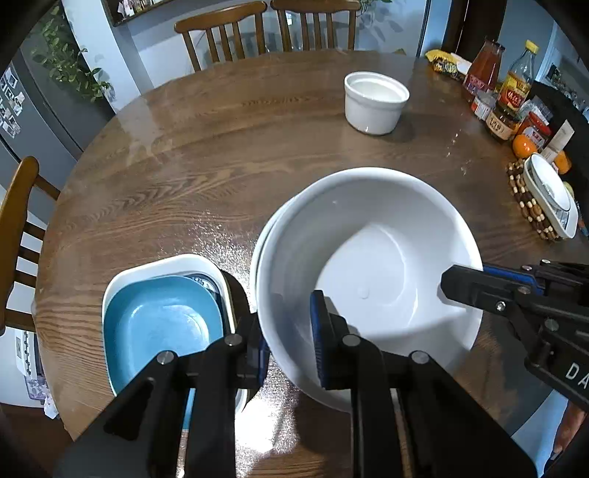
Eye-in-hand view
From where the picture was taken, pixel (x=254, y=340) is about 8.0 centimeters away.
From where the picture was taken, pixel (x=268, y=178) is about 24.1 centimeters away.
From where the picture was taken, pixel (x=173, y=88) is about 38.7 centimeters away.
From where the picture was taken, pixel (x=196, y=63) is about 76.8 centimeters away.
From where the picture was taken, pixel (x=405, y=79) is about 34.9 centimeters away.
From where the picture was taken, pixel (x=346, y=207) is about 12.2 centimeters away.
